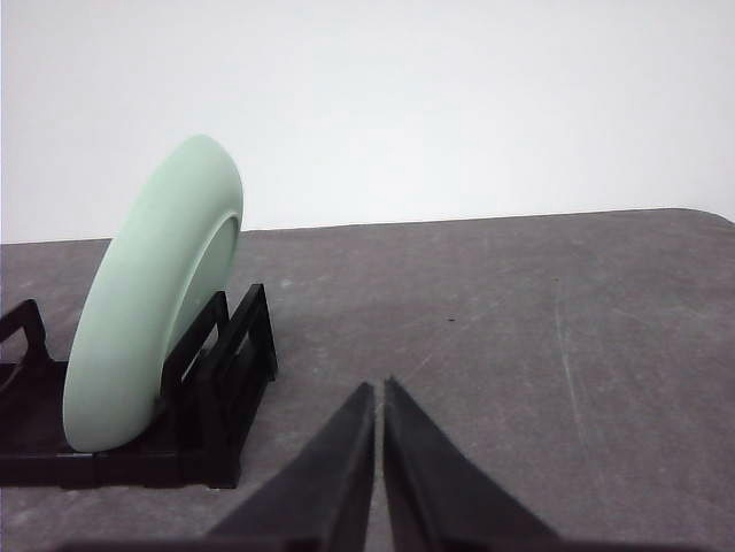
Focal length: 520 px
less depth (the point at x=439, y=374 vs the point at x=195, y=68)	point at x=439, y=374
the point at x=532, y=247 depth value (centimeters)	62
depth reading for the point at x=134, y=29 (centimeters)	64
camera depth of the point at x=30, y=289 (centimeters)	60
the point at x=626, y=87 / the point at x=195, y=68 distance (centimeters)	55
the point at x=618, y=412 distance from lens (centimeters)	35
